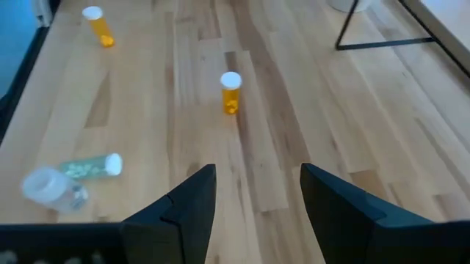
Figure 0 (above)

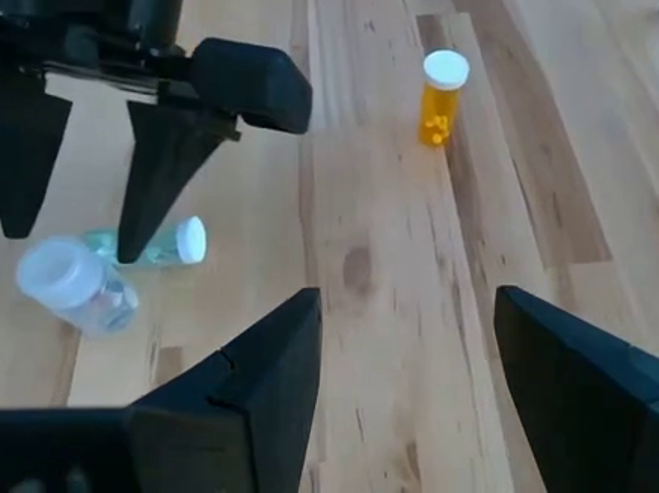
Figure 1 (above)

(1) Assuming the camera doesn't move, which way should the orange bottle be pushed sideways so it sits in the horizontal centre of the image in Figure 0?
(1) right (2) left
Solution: (1) right
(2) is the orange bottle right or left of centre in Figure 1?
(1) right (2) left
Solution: (1) right
